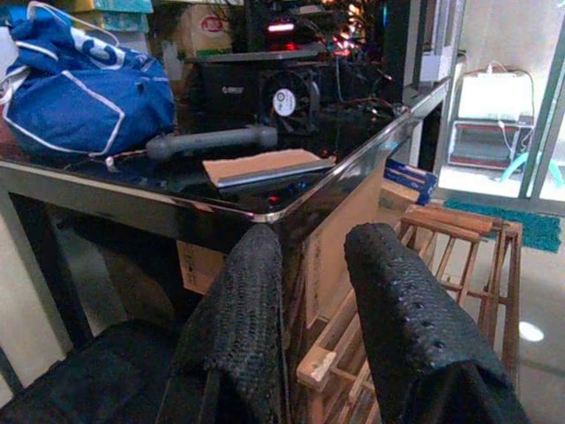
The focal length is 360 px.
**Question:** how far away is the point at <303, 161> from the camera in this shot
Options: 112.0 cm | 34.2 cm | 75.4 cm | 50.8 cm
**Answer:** 50.8 cm

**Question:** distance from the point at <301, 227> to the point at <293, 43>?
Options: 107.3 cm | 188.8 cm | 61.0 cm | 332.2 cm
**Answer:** 61.0 cm

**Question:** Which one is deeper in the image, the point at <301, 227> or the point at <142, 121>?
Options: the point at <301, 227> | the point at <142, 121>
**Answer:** the point at <142, 121>

